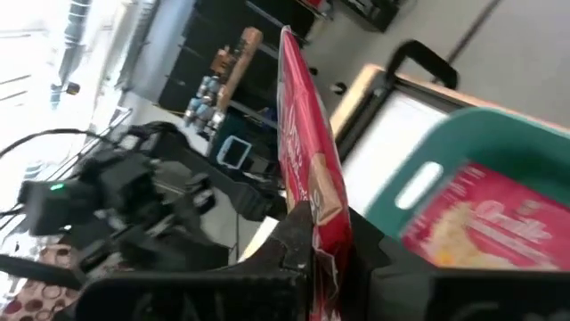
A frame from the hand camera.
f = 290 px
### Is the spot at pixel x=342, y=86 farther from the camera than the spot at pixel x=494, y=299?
Yes.

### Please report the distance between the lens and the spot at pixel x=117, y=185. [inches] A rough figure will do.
Approx. 13 inches.

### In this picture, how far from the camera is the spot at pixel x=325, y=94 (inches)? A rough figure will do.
Approx. 117 inches.

